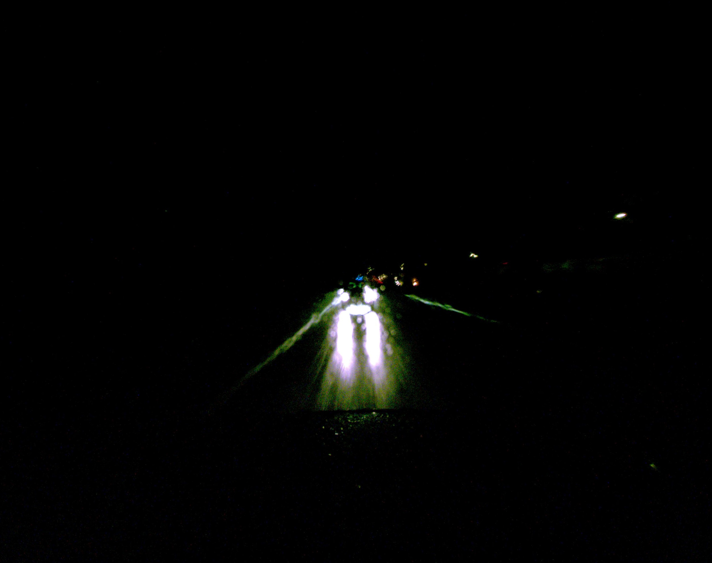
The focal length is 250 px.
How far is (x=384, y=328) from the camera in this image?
343 inches

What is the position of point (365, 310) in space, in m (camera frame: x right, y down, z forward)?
(0.40, 1.37, 12.94)

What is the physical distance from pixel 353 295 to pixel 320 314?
203 centimetres

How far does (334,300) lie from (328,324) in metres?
9.71

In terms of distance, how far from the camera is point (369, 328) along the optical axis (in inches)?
350

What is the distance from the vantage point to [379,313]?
41.1ft

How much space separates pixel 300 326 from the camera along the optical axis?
8499mm

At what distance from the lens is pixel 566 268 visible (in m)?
20.2

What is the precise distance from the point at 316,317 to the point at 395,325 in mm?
3647

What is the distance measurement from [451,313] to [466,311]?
0.71 meters

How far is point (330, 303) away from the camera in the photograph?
17.0 metres

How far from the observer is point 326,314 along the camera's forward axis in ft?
42.4

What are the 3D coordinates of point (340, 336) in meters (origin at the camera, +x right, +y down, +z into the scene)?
(-0.51, 1.60, 7.67)

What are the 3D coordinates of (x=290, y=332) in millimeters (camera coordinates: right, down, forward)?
(-2051, 1475, 7676)

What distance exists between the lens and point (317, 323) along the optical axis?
10.0 meters

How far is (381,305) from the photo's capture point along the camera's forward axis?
53.9 ft
